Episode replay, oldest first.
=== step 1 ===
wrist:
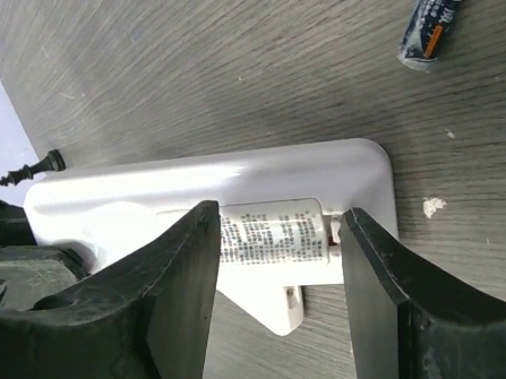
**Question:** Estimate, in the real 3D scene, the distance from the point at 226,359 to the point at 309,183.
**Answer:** 10.6 inches

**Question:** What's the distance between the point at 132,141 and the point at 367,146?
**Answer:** 8.9 inches

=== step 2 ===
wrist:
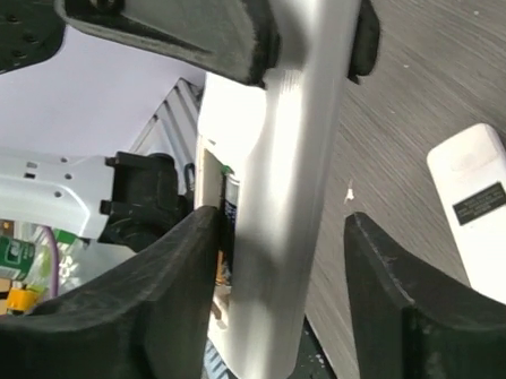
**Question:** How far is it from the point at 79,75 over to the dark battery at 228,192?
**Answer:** 25.8 inches

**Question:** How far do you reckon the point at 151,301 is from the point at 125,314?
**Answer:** 0.4 inches

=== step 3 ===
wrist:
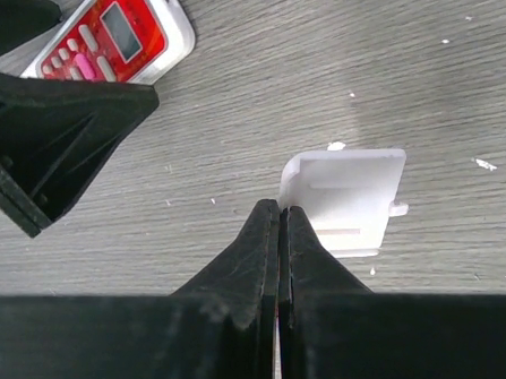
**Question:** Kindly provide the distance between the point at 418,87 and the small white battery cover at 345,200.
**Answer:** 3.2 inches

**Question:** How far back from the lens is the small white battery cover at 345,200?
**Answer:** 5.5 inches

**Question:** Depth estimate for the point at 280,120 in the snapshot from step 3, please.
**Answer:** 9.2 inches

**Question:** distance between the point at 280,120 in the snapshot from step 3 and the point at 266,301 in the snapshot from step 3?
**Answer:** 6.5 inches

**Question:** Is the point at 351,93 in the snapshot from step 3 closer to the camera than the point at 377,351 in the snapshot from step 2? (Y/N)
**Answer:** N

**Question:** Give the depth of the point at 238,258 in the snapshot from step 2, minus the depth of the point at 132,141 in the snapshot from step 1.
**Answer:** -8.2 inches

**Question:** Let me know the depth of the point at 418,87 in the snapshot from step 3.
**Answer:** 7.6 inches

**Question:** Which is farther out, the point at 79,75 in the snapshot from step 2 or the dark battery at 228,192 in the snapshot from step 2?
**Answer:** the point at 79,75 in the snapshot from step 2

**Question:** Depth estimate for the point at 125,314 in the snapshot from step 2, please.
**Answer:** 2.8 inches

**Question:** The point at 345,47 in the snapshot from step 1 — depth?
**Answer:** 6.0 inches

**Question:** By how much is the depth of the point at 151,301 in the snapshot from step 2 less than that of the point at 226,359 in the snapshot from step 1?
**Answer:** 11.9 inches

